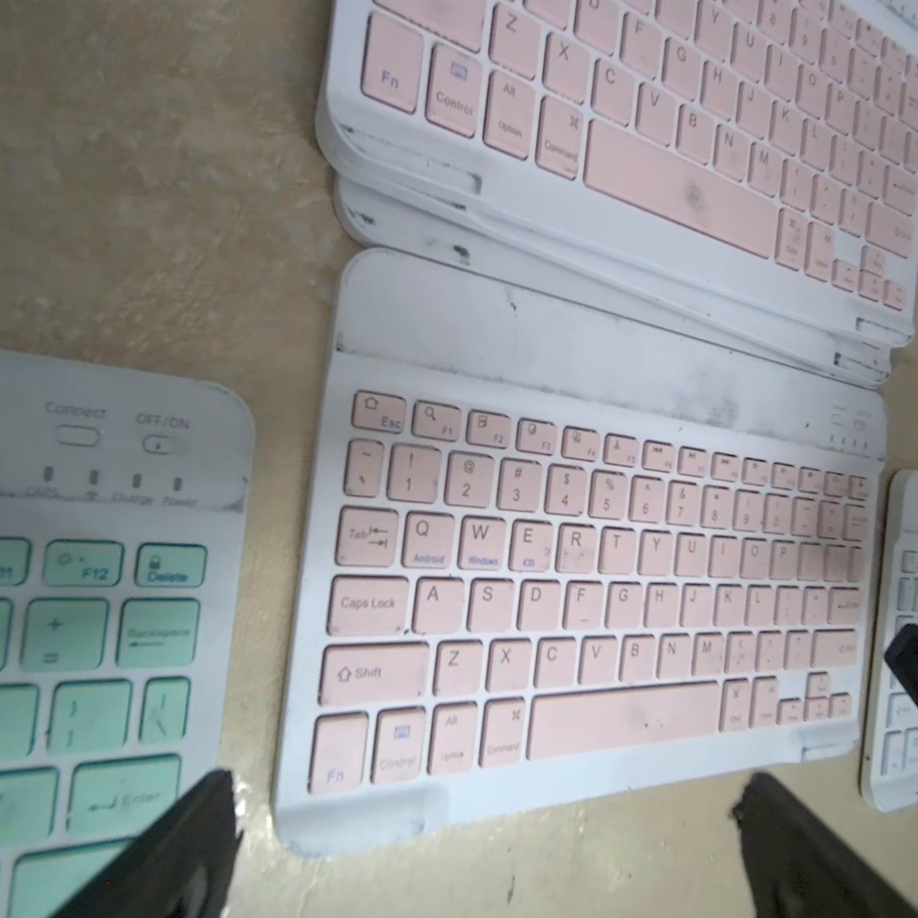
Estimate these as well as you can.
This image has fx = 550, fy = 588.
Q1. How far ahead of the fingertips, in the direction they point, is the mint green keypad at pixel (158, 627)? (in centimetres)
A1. Approximately 3.1 cm.

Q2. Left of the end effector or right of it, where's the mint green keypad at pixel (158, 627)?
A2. Left.

